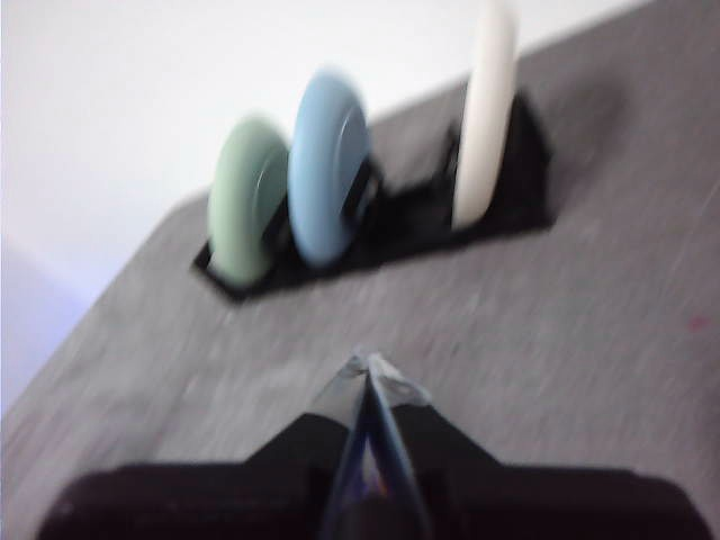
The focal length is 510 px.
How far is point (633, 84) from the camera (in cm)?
51.2
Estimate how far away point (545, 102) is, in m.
0.578
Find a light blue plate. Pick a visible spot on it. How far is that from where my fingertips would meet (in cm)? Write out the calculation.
Where the fingertips would meet: pixel (368, 366), depth ~ 13.4 cm
Light blue plate: pixel (331, 141), depth ~ 44.7 cm
Forward = object depth - fingertip depth = 44.7 - 13.4 = 31.3 cm
Right of the fingertips ~ -3.3 cm
Down from the fingertips ~ -13.8 cm
Distance = sqrt(forward**2 + right**2 + down**2) = sqrt(31.3**2 + (-3.3)**2 + (-13.8)**2) = 34.4 cm
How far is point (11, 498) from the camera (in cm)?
60.0
